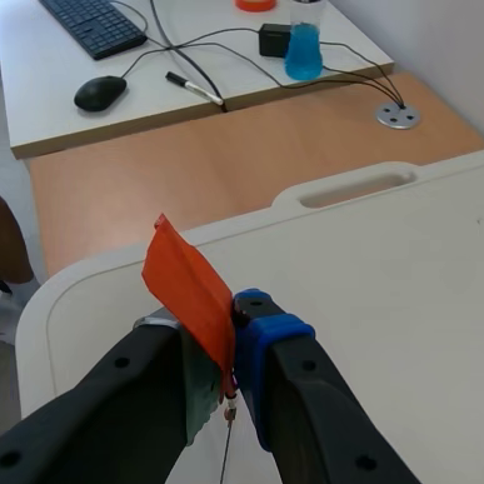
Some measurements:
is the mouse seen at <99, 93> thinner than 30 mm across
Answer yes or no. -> no
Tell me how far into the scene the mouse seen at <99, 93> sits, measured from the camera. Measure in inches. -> Roughly 31.7 in.
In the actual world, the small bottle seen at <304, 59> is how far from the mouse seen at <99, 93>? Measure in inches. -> The distance is about 14.0 in.
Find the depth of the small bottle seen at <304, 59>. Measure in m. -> About 0.853 m from the camera.
